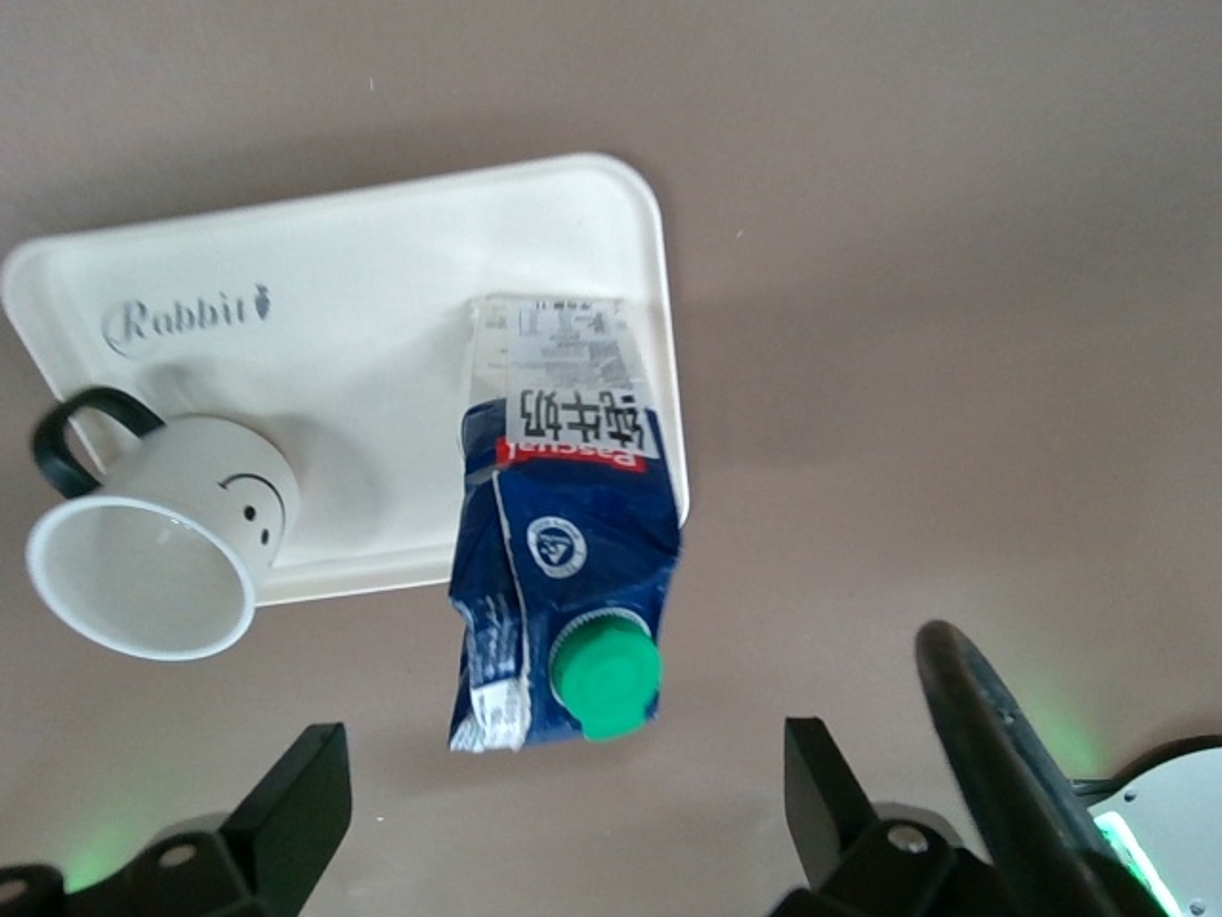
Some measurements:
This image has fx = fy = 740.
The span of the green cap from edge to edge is 2.5 cm.
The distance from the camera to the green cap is 16.6 cm.
